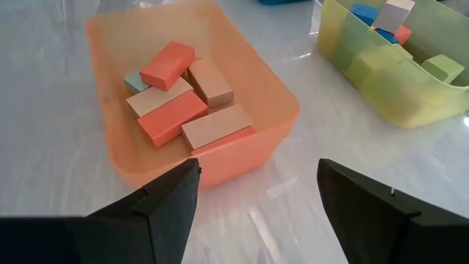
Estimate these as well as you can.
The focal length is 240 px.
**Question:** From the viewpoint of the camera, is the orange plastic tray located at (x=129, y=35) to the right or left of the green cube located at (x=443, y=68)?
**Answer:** Left.

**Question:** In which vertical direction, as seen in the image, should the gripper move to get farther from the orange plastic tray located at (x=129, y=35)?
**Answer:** Down.

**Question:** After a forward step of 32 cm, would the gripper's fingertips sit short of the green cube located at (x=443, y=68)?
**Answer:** No.

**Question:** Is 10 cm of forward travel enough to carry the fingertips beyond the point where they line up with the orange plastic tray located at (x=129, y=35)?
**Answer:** No.

